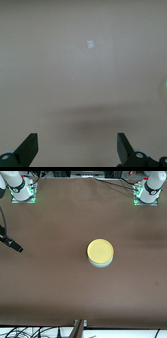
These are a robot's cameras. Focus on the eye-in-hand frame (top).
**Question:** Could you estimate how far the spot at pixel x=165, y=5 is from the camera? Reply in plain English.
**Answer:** The spot at pixel x=165, y=5 is at a depth of 511 mm.

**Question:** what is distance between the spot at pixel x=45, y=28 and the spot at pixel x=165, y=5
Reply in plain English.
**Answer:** A straight line from the spot at pixel x=45, y=28 to the spot at pixel x=165, y=5 would be 480 mm long.

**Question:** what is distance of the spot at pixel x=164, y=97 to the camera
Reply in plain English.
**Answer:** Along the camera's viewing axis, the spot at pixel x=164, y=97 is 543 mm out.

